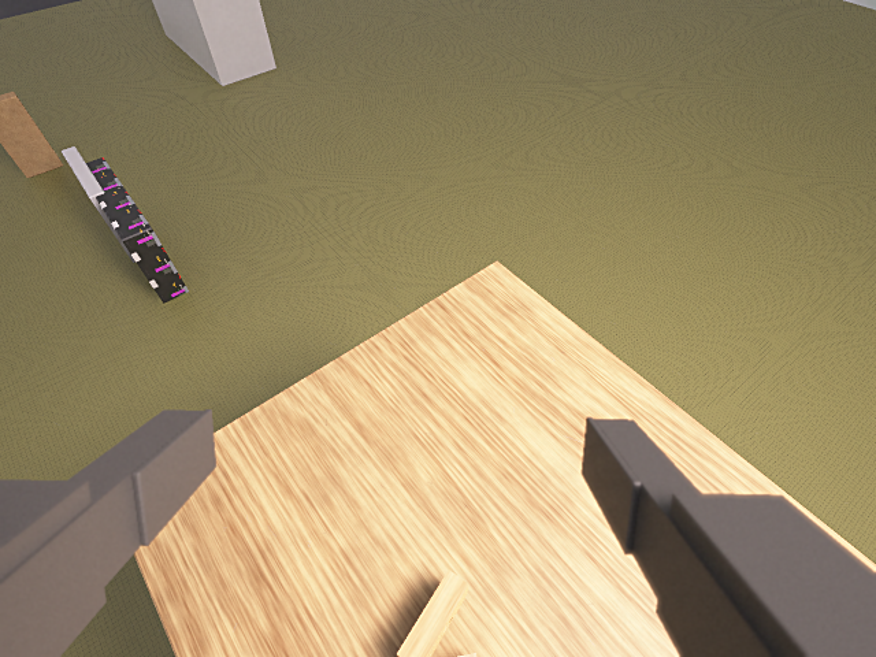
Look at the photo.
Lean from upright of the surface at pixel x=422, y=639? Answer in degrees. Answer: 90°
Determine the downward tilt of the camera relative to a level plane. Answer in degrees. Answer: 52°
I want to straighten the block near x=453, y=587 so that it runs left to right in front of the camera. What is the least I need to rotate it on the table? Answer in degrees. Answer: 56°
